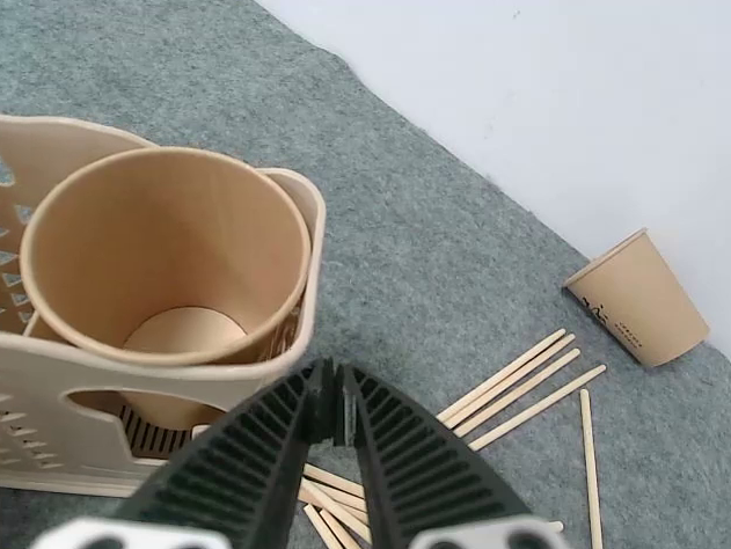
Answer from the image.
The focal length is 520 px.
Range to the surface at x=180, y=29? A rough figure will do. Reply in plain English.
Roughly 492 mm from the viewpoint.

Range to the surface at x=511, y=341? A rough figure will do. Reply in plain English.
Roughly 414 mm from the viewpoint.

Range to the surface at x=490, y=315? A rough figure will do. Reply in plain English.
Roughly 421 mm from the viewpoint.

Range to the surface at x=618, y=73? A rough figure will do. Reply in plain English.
Roughly 404 mm from the viewpoint.

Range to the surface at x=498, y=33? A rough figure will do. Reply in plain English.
Roughly 434 mm from the viewpoint.

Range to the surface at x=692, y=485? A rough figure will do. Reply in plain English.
Roughly 398 mm from the viewpoint.

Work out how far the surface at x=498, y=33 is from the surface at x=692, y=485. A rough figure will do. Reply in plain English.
383 mm

